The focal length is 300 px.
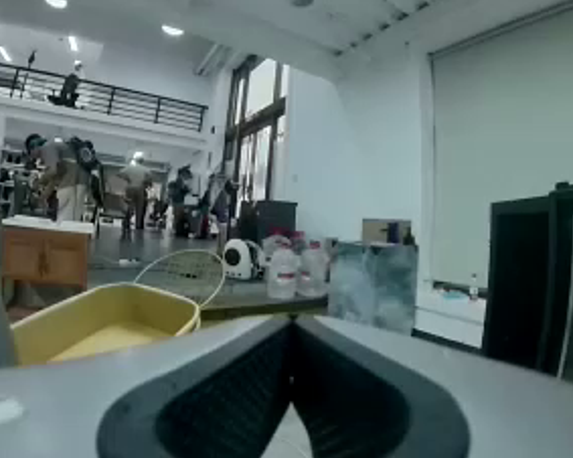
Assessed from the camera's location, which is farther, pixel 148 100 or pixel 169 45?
pixel 148 100

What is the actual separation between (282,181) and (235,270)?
65.56 inches

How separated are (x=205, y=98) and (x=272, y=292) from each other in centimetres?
546.8

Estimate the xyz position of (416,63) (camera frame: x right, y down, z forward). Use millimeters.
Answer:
(1170, -1438, 2326)

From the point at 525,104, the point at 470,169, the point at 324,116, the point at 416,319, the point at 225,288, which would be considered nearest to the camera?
the point at 525,104

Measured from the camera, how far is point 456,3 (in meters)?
1.79

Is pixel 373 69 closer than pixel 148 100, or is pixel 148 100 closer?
pixel 373 69

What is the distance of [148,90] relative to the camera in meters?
5.97

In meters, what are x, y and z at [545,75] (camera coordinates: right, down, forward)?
(1.843, -0.991, 1.565)

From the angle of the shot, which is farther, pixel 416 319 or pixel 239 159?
pixel 239 159

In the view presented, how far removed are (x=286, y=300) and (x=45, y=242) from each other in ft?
6.26

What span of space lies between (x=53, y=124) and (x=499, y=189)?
722.1 centimetres

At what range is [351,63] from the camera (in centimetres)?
297.3

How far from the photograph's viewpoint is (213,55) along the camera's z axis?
5516 millimetres

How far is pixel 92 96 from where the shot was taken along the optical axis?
568.6 centimetres

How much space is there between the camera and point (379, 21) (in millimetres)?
2365

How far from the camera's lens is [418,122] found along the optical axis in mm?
2376

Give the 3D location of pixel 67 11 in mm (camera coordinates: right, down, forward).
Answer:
(-3821, -3501, 3713)

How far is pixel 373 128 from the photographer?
9.202 ft

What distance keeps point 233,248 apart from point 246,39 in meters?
2.04

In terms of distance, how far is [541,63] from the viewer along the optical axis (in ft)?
5.16

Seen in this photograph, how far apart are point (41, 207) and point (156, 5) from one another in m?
2.23

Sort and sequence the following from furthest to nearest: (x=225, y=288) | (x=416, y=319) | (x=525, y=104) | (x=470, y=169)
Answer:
(x=225, y=288) > (x=416, y=319) > (x=470, y=169) > (x=525, y=104)
